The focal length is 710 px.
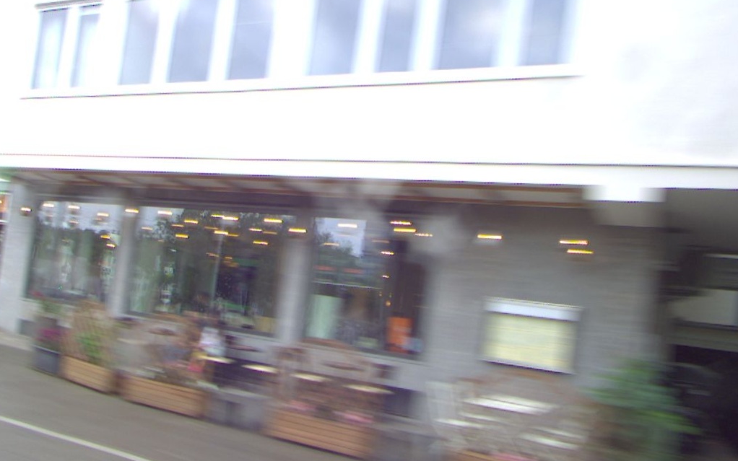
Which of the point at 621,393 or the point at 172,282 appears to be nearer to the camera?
the point at 621,393

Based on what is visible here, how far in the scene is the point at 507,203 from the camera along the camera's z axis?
10.5m

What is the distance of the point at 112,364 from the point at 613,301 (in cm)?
685

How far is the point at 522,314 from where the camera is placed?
10310mm

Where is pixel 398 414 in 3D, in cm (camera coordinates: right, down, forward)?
(46, 274, 1087)

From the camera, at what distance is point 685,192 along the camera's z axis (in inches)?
344

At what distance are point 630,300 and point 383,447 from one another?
154 inches

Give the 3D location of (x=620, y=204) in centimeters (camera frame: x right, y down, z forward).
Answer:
(298, -27, 891)

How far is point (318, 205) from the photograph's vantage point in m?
12.1

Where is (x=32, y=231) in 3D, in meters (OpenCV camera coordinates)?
(-7.18, 0.01, 14.73)

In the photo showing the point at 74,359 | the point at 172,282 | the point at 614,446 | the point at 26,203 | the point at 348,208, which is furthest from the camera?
the point at 172,282

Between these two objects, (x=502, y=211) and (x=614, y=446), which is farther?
(x=502, y=211)

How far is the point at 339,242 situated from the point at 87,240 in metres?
11.9

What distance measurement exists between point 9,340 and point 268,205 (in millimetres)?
6359

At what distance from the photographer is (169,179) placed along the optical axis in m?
12.0

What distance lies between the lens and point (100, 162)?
12.5 m

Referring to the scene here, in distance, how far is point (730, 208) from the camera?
9.29m

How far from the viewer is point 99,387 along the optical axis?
9.34 m

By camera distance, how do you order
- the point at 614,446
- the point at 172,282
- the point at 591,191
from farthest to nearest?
the point at 172,282, the point at 591,191, the point at 614,446

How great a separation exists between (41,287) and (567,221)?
35.4 ft

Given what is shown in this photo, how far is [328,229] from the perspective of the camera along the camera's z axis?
11990 millimetres

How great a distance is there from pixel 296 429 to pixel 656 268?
5.61 m

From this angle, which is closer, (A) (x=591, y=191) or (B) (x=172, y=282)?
(A) (x=591, y=191)
